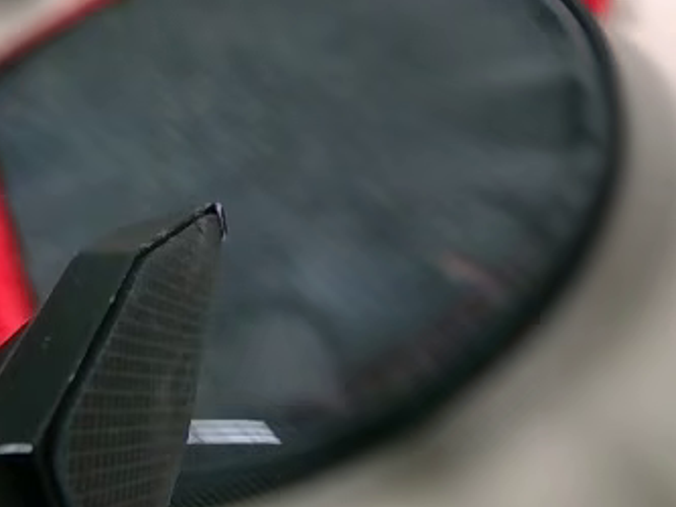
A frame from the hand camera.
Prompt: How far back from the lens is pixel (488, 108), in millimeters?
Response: 186

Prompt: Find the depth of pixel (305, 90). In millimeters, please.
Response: 205

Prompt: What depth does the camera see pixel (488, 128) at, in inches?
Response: 7.2

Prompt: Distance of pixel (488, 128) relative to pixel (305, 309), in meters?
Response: 0.059

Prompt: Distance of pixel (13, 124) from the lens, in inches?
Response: 9.0

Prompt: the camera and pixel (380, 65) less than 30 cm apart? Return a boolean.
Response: True

